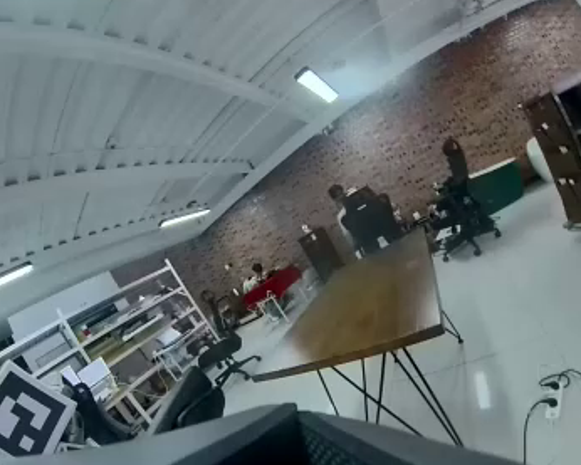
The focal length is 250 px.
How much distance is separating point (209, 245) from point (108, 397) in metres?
4.191

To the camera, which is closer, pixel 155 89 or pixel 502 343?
pixel 502 343

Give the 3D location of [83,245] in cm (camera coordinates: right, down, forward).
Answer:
(-300.5, 8.5, 312.3)

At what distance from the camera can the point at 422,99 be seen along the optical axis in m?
3.209

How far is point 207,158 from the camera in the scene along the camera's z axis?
365.5cm

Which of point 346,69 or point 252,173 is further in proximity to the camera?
point 252,173

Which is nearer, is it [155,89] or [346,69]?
[155,89]

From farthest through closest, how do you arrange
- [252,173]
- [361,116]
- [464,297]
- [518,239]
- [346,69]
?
[252,173] > [361,116] > [346,69] > [518,239] > [464,297]

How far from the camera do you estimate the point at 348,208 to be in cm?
232.0

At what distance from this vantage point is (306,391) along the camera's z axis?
62.45 inches

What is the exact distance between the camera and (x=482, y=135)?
9.555ft

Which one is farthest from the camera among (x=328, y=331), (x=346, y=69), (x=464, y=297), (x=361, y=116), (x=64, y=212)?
(x=361, y=116)

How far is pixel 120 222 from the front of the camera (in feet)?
11.824

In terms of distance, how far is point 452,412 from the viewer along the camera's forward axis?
78.0cm

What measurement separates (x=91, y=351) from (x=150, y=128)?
2.647 metres

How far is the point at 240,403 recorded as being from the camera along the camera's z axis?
1.897m

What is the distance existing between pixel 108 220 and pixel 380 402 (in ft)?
13.327

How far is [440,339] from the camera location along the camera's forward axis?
1280 mm

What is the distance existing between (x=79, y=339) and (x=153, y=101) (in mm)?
2790

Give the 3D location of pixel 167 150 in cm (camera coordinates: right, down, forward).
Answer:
(-145.6, -101.4, 287.9)

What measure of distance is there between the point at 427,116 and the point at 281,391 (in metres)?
3.812

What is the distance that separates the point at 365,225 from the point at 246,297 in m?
2.204

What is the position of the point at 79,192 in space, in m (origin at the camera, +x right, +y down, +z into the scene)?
(-2.337, -0.536, 2.413)
